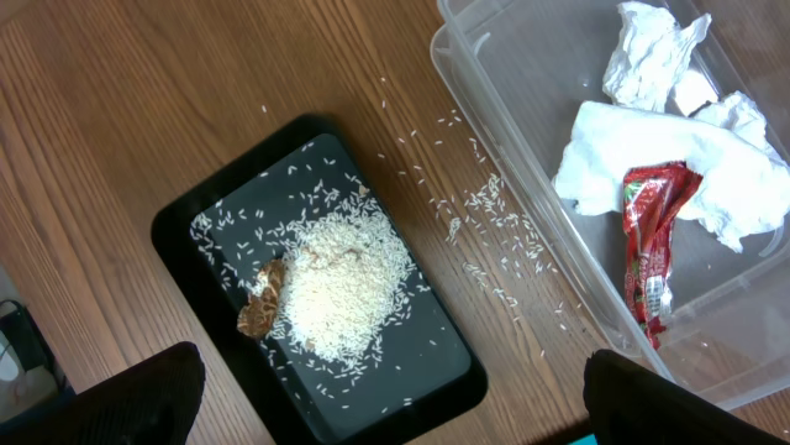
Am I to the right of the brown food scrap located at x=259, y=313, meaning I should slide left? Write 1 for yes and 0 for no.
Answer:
1
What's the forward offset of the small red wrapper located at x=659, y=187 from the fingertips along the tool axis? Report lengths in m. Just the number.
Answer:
0.207
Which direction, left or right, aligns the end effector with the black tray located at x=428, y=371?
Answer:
right
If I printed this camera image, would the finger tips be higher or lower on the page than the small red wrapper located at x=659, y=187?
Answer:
lower
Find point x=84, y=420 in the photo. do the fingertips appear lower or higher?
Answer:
higher
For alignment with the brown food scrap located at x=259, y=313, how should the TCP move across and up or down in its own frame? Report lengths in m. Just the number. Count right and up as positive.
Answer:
-0.119, -0.150
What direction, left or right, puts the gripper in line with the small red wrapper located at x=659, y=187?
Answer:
right
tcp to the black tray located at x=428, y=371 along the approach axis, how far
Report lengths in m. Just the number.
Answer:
0.195
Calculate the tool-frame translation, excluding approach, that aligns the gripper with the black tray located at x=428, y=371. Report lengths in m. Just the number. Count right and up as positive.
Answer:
0.029, -0.205
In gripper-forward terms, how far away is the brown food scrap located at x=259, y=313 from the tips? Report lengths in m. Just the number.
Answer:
0.207
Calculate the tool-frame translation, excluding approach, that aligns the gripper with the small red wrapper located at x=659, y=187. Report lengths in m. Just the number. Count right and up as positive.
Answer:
0.195, -0.033
